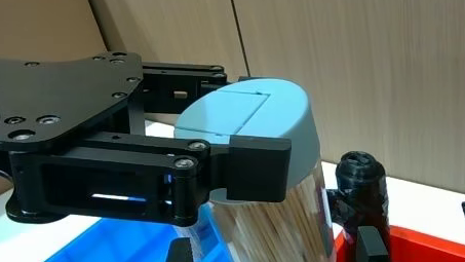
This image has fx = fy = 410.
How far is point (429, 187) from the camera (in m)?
0.54
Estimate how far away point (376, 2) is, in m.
0.47
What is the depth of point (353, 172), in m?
0.33
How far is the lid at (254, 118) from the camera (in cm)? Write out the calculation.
Real size ≈ 4.8 cm
Edges: (205, 96), (320, 148)
Size in pixels = √((320 - 205)² + (148 - 96)²) = 126 px
Distance = focal length × real size / size in pixels = 410 × 4.8 / 126 = 15.6 cm
